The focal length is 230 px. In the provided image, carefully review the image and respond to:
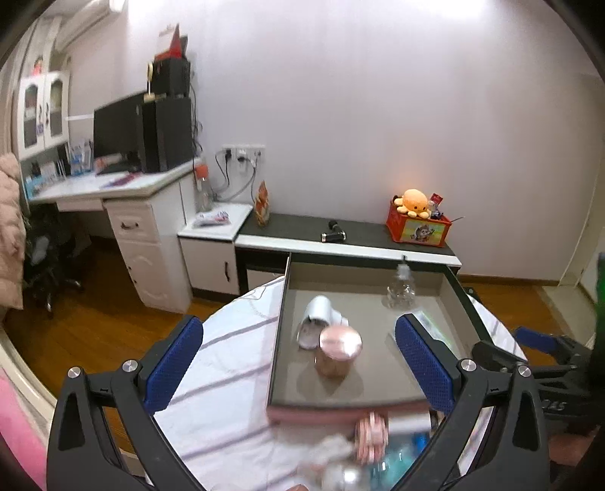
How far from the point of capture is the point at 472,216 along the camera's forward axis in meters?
1.251

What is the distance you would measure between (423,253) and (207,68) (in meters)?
1.549

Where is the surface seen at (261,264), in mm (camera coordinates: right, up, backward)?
(-171, -77, -1129)

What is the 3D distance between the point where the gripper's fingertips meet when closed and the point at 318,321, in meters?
0.140

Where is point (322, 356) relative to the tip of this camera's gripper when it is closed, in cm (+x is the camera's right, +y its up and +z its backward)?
(2.7, -7.7, -9.2)

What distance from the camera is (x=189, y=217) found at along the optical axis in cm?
114.8

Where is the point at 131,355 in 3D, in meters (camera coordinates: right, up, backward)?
(-0.839, -0.541, -0.871)

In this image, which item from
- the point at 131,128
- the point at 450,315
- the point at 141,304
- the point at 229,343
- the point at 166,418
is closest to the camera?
the point at 166,418

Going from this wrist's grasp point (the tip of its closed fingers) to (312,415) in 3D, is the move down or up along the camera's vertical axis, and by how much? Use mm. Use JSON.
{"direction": "down", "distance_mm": 117}

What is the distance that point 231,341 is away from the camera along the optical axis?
27.5cm

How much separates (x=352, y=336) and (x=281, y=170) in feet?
3.744

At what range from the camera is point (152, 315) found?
111.4 cm

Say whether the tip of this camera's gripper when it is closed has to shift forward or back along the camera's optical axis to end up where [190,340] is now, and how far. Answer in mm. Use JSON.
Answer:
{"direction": "back", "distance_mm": 36}

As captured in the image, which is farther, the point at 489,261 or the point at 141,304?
the point at 489,261

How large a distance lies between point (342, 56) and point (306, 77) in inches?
9.00

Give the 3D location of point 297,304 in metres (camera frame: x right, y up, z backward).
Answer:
(0.000, -0.083, -0.338)

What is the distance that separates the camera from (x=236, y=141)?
1.161 m

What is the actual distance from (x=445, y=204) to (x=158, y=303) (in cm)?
182.1

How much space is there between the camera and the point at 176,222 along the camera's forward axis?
1.026 metres

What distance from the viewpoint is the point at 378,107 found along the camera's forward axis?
3.305ft

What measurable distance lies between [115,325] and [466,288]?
2.404m

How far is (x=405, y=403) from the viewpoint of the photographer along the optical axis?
16.4cm

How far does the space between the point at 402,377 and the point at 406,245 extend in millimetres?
1027

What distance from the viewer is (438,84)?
0.872 metres

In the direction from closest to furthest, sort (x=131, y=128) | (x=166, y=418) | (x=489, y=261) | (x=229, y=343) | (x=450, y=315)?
(x=166, y=418) → (x=229, y=343) → (x=450, y=315) → (x=131, y=128) → (x=489, y=261)

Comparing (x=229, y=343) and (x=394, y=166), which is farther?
(x=394, y=166)
